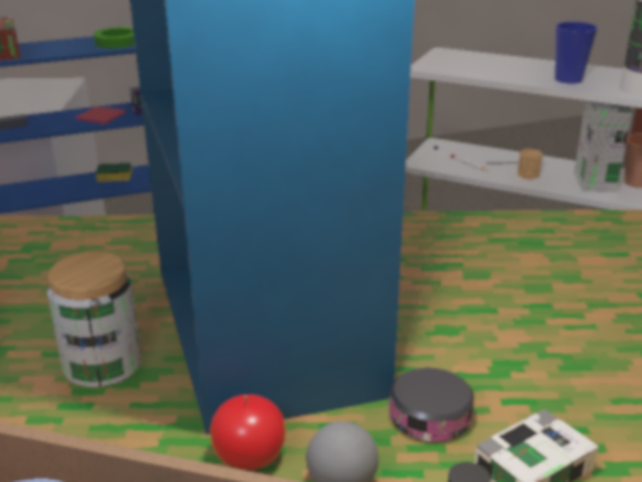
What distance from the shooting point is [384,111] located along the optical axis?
736 millimetres

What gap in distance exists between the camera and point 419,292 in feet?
3.55

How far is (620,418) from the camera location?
865 mm

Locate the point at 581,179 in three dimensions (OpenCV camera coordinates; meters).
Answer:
(0.486, -0.113, 1.592)

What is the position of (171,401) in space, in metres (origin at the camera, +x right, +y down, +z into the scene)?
(-0.160, 0.171, 0.888)

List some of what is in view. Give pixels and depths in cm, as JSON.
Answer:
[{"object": "can", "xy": [431, 404], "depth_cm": 82.9}, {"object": "box", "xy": [535, 459], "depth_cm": 76.8}]

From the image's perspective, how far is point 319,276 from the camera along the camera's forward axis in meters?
0.79

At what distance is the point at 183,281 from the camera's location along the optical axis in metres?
1.09

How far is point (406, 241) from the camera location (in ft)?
3.96

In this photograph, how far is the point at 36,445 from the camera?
727 mm

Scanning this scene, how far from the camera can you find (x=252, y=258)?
0.76 metres
